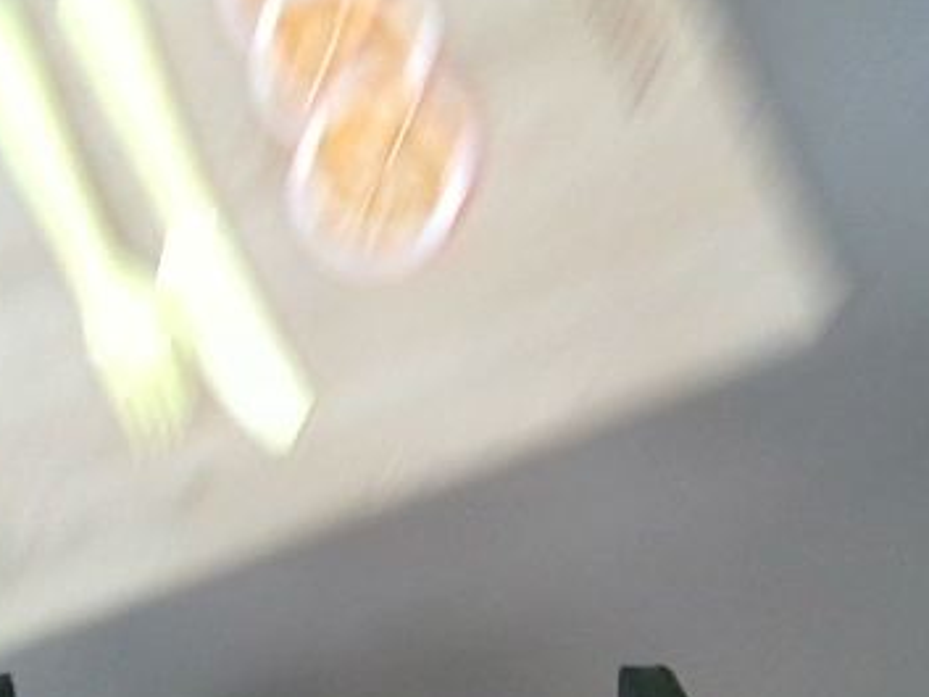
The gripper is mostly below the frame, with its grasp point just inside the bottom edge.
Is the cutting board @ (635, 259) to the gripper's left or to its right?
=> right
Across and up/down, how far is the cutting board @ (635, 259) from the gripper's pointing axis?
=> right: 8.9 centimetres, up: 6.0 centimetres
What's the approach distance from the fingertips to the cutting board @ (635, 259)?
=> 16.0 centimetres
